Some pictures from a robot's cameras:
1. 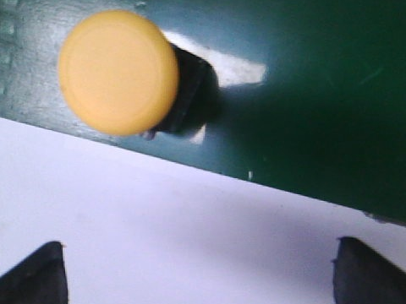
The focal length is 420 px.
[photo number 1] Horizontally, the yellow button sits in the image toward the left.
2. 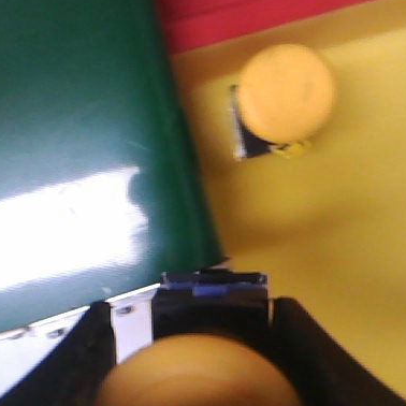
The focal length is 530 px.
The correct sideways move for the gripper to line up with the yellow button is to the right.
